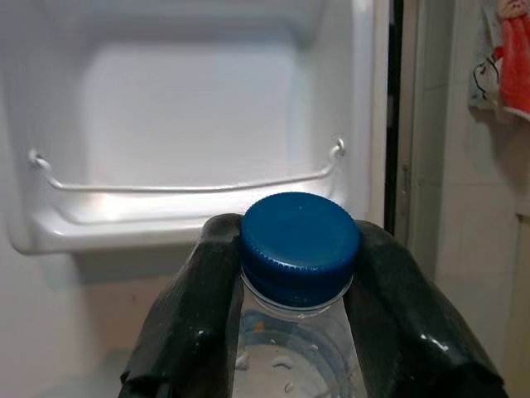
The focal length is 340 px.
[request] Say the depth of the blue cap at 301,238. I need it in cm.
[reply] approx. 7.8 centimetres
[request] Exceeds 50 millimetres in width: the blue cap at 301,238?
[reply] no
